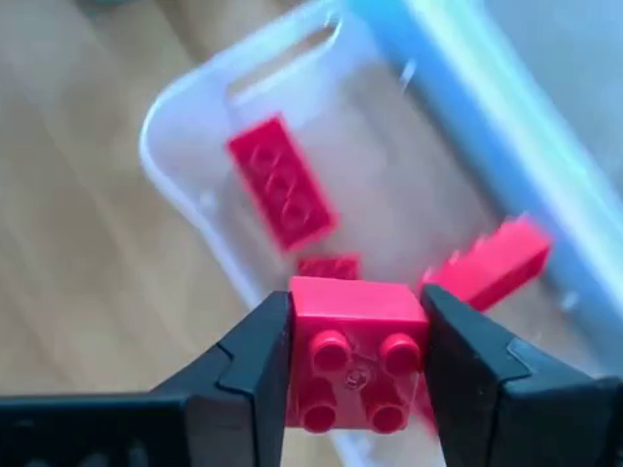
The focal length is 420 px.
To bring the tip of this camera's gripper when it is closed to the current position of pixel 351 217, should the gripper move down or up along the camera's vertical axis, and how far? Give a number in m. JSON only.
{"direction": "up", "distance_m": 0.028}

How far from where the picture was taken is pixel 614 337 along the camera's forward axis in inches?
8.51

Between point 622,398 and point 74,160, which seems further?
point 74,160

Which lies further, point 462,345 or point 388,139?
point 388,139

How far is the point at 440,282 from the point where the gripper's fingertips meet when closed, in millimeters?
101

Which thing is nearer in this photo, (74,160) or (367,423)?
(367,423)

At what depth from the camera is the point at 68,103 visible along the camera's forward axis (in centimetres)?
23.3

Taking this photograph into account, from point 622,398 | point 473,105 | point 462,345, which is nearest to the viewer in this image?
point 622,398

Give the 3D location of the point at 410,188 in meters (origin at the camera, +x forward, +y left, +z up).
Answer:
(0.232, -0.055, 0.025)

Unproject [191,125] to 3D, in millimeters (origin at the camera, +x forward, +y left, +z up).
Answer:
(233, 66, 60)

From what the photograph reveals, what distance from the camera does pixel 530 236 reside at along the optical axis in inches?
7.81

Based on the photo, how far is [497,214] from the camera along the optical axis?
231mm

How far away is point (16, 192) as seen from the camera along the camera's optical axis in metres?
0.227

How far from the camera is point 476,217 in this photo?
0.231m

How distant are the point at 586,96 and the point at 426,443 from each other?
214mm

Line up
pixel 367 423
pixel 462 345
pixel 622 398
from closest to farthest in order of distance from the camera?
pixel 622 398
pixel 462 345
pixel 367 423

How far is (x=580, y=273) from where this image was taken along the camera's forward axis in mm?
215

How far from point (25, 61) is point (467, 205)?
0.260 meters

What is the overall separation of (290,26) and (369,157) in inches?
3.46

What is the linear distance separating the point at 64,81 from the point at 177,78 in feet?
0.207

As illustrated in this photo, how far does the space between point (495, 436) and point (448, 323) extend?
2.5 centimetres

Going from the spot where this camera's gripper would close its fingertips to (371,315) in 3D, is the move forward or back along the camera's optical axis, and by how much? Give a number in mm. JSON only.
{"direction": "back", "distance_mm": 18}

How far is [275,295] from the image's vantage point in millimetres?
103

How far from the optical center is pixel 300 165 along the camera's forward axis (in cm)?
20.6

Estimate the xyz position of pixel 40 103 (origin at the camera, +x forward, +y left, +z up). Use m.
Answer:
(0.232, 0.150, 0.072)

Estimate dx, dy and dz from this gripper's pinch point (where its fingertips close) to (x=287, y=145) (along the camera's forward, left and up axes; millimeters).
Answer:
(100, 22, 62)

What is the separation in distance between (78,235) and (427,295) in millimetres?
200
